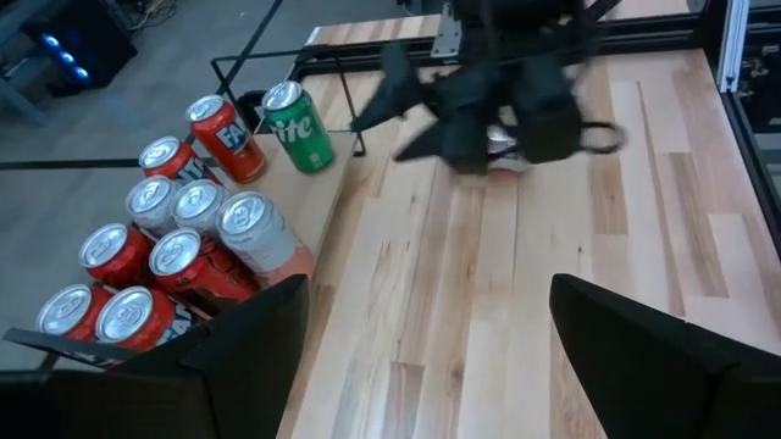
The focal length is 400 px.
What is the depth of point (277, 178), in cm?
60.4
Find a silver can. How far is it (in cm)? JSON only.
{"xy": [150, 196], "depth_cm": 44.7}
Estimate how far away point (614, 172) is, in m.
0.536
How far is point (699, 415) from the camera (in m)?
0.061
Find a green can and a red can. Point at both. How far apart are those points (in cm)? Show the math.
Green can: pixel (294, 121), depth: about 52.1 cm
Red can: pixel (221, 132), depth: about 53.0 cm
Gap across the image: about 10.2 cm
Depth gap = 53.0 - 52.1 = 0.9 cm
Total distance = sqrt(gap across the image^2 + depth gap^2) = sqrt(10.2^2 + 0.9^2) = 10.2 cm
